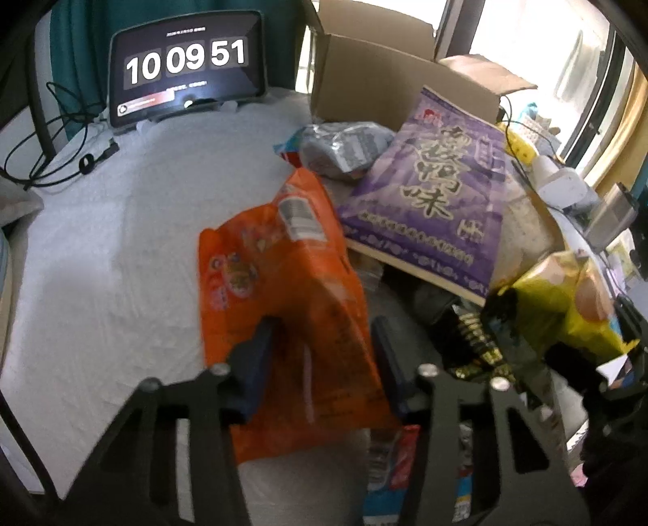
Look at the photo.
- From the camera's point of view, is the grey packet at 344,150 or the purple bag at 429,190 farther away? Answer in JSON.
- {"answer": "grey packet"}
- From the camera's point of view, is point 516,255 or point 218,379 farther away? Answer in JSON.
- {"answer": "point 516,255"}
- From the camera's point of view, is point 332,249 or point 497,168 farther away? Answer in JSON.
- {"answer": "point 497,168"}
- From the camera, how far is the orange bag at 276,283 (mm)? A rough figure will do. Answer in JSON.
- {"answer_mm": 116}
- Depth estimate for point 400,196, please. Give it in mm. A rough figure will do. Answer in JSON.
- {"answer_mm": 134}
